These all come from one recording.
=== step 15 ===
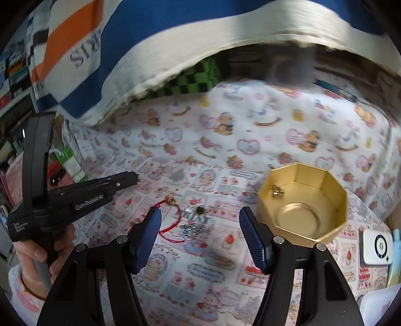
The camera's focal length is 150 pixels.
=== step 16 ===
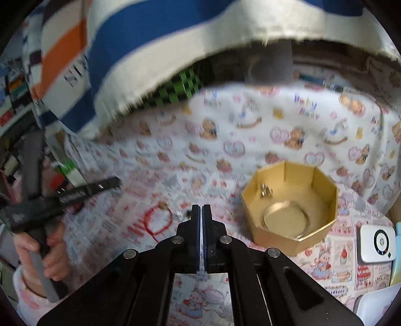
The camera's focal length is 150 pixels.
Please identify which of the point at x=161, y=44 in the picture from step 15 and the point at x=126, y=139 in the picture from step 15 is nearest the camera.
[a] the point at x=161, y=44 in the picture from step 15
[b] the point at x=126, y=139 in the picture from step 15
[a] the point at x=161, y=44 in the picture from step 15
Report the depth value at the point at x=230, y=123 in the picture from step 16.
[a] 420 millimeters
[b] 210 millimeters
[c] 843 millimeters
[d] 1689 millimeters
[b] 210 millimeters
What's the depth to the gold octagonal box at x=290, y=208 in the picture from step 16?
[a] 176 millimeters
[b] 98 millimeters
[a] 176 millimeters
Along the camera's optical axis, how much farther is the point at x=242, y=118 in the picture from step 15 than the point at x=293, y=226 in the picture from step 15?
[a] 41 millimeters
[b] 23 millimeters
[a] 41 millimeters
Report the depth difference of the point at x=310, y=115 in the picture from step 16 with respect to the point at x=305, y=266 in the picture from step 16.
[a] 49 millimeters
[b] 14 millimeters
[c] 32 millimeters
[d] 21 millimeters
[c] 32 millimeters
